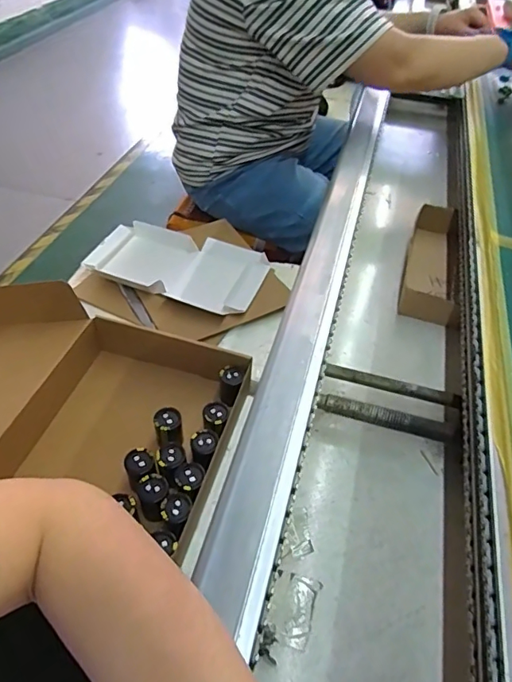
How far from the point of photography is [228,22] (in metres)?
0.850

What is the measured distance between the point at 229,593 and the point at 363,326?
16.34 inches

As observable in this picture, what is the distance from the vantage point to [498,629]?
307 mm

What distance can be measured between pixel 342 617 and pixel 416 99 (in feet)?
3.851

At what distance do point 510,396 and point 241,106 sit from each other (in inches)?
30.43

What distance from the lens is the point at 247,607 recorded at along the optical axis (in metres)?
0.297

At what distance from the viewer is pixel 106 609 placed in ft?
0.807

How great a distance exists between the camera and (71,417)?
0.660m

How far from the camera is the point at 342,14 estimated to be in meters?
0.775

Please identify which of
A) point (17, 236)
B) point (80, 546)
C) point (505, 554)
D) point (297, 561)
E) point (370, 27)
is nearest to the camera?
point (80, 546)

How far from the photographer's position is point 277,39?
2.705 feet

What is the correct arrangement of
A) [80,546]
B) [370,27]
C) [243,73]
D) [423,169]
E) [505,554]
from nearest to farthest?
[80,546] < [505,554] < [370,27] < [243,73] < [423,169]

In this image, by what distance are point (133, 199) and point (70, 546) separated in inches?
85.83

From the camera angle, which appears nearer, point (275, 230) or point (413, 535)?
point (413, 535)

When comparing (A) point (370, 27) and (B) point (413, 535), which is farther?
(A) point (370, 27)

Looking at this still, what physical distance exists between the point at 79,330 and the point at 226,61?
0.586m

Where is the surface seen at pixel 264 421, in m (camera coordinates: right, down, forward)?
(0.007, 0.065, 0.388)

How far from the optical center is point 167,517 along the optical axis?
20.59 inches

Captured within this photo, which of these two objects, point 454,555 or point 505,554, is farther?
point 454,555

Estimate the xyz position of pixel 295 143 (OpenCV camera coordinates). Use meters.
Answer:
(0.086, -0.430, 1.050)

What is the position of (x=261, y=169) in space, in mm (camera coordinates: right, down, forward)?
(11, -353, 993)

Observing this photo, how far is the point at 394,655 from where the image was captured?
0.379m

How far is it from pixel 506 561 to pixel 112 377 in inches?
21.71
